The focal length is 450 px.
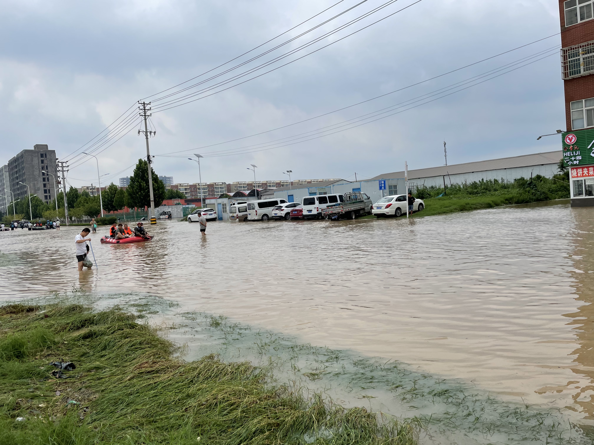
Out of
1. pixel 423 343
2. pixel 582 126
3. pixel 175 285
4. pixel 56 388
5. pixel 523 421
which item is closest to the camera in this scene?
pixel 523 421

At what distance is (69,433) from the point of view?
341cm

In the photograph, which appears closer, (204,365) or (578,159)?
(204,365)

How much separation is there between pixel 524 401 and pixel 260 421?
238cm

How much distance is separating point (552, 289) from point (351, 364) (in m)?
4.86

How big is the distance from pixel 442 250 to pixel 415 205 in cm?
2141

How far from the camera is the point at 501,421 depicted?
376 centimetres

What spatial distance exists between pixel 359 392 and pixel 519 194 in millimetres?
41338

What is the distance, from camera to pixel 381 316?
23.8 ft

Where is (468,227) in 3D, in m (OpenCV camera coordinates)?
(7.97, 0.25, 20.97)

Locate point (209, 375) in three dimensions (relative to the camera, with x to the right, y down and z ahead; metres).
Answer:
(-0.96, 1.68, 4.96)

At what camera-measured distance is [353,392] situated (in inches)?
179

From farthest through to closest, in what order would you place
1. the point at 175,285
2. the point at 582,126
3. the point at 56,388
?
the point at 582,126 > the point at 175,285 > the point at 56,388

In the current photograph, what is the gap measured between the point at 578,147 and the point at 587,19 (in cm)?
805

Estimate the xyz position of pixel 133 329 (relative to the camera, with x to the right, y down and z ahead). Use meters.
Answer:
(-2.52, 1.65, 6.97)

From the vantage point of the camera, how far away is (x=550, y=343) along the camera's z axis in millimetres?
5484

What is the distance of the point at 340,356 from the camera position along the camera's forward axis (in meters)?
5.63

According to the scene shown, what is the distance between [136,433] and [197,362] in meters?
1.80

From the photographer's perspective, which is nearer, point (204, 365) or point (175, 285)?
point (204, 365)

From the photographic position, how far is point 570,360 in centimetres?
490

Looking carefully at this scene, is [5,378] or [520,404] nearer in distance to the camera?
[520,404]

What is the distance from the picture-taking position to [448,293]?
27.5ft

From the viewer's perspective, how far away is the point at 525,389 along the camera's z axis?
14.1ft
